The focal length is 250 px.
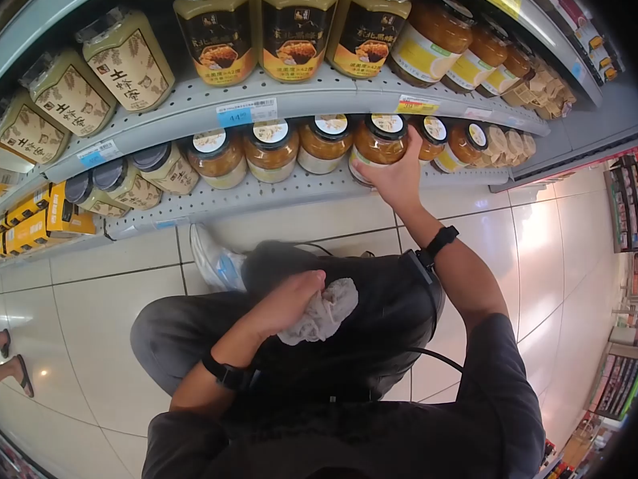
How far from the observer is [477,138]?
420mm

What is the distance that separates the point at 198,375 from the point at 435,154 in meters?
0.59

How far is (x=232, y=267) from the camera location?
1.718 ft

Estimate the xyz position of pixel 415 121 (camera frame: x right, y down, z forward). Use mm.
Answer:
(189, -222, 406)

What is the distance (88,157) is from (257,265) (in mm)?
413

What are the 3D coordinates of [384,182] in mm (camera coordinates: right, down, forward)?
(113, -97, 406)

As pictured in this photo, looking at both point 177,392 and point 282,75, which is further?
point 177,392

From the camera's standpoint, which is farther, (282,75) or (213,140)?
(213,140)

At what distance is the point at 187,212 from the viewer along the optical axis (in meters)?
0.47

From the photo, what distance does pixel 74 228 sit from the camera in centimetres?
32.6

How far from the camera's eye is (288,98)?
283mm

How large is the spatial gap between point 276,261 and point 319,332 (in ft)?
0.76

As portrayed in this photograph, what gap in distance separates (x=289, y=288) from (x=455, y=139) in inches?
18.45

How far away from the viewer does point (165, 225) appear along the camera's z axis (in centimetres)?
46.1

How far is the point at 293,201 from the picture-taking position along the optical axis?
1.701ft

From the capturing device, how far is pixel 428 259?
37.8 centimetres

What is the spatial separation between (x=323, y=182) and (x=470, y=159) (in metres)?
0.35

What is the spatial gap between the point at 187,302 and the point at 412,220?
1.424ft

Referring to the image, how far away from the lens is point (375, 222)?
0.71 metres

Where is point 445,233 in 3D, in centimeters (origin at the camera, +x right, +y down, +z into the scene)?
(20.8, -1.0, 36.4)
